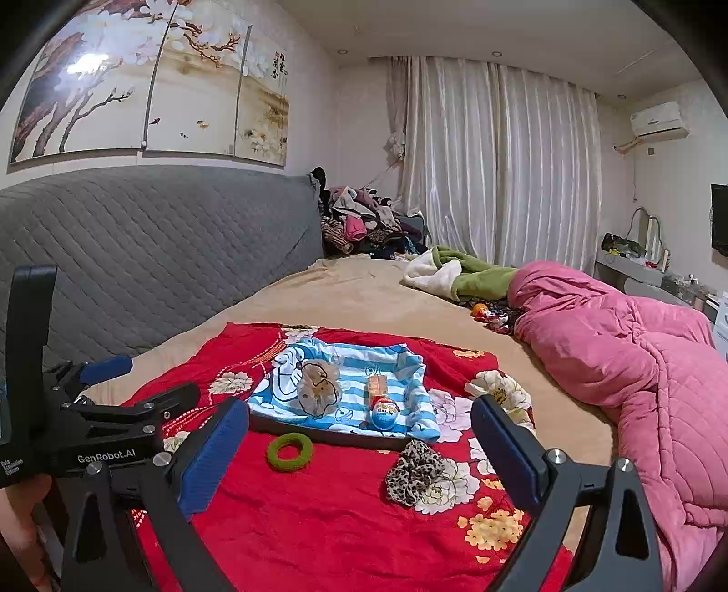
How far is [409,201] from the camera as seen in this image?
8.384 feet

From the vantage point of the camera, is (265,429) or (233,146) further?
(233,146)

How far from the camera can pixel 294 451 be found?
41.5 cm

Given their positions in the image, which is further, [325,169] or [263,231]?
[325,169]

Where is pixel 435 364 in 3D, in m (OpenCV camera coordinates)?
(0.165, 0.105, 0.608)

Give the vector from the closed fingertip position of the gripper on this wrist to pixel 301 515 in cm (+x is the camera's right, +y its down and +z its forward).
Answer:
(-8.1, 22.2, 16.6)

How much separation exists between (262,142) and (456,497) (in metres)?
1.92

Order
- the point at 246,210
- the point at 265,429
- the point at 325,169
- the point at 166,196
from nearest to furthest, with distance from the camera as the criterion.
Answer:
the point at 265,429
the point at 166,196
the point at 246,210
the point at 325,169

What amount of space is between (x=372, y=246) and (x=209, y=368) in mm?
1636

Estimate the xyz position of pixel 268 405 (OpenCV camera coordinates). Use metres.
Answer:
(-0.177, 0.165, 0.490)

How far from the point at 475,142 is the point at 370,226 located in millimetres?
1441

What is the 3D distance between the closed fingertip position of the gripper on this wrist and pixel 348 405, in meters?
0.42

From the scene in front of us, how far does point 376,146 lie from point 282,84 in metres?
1.29

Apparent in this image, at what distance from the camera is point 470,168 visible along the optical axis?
225.6 cm

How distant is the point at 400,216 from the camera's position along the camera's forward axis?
2.60m

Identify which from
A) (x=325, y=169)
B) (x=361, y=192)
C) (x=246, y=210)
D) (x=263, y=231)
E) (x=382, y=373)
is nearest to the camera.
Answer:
(x=382, y=373)

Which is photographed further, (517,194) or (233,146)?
(517,194)

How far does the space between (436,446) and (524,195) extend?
2.73m

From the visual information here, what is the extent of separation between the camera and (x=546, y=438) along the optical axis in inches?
16.67

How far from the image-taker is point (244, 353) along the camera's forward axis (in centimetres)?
67.5

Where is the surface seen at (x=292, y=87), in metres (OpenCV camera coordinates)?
(-0.537, -1.792, 1.567)

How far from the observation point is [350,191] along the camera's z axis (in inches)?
84.09

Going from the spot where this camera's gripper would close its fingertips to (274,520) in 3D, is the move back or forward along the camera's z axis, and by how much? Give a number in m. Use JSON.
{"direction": "forward", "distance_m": 0.151}

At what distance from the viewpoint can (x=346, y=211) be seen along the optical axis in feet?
6.65

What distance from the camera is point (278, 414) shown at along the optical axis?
0.45 metres

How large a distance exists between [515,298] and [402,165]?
7.236 ft

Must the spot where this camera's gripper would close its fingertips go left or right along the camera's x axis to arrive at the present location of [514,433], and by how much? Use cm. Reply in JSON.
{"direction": "right", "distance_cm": 5.2}
